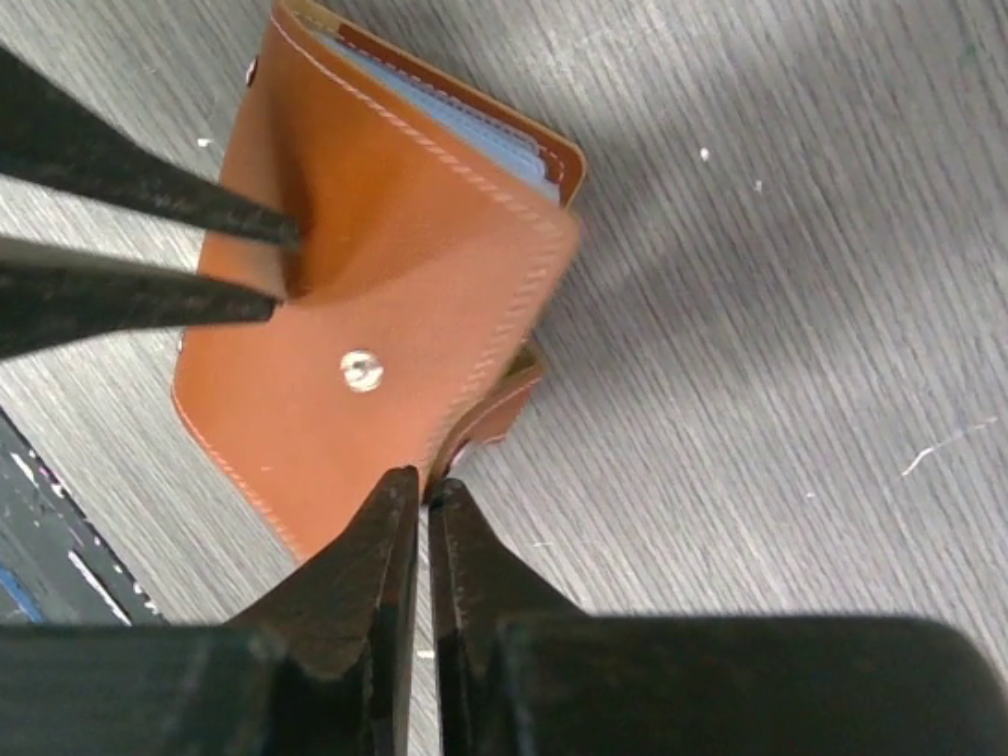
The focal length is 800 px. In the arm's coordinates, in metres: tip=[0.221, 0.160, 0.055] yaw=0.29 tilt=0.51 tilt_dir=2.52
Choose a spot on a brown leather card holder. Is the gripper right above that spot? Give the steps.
Brown leather card holder: pixel (390, 371)
Spot straight below the gripper: (443, 456)
Offset right in the picture: about -0.011 m
Offset up in the picture: about 0.016 m
Picture right, in the arm's axes = (cos(yaw), sin(yaw)) = (cos(0.29), sin(0.29)) = (0.958, 0.286)
Picture up, in the arm's axes = (-sin(yaw), cos(yaw)) = (-0.286, 0.958)
Move = offset right * picture right + offset up * picture up = -0.011 * (0.958, 0.286) + 0.016 * (-0.286, 0.958) = (-0.015, 0.012) m
Target = tip + move = (0.221, 0.160) + (-0.015, 0.012) = (0.206, 0.172) m
Distance to move = sqrt((-0.015)^2 + 0.012^2) = 0.019 m
Lined up (within 0.02 m)? 0.019 < 0.02, so yes
